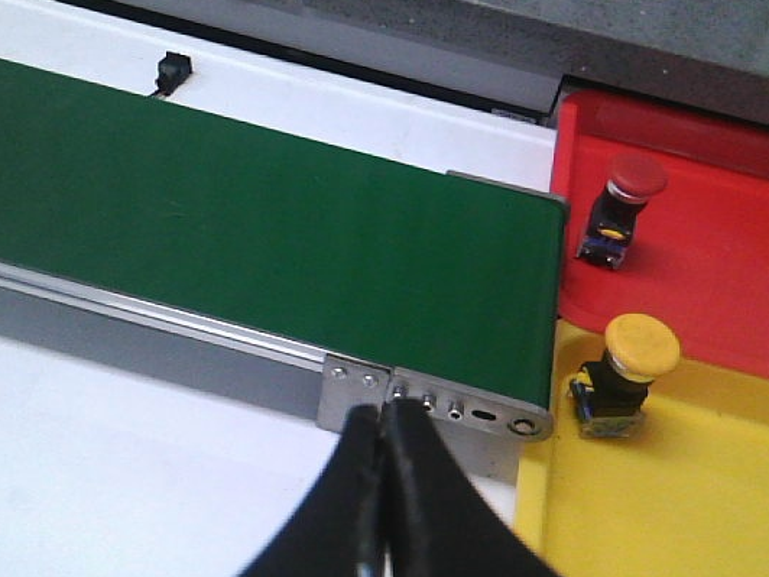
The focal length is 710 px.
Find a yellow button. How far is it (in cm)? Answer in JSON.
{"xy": [643, 349], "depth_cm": 35.8}
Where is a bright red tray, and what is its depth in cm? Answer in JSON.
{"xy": [737, 258], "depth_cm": 51.9}
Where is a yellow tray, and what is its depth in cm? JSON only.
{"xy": [709, 519], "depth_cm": 38.2}
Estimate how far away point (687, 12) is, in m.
0.57
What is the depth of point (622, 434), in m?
0.41
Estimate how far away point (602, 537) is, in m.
0.37
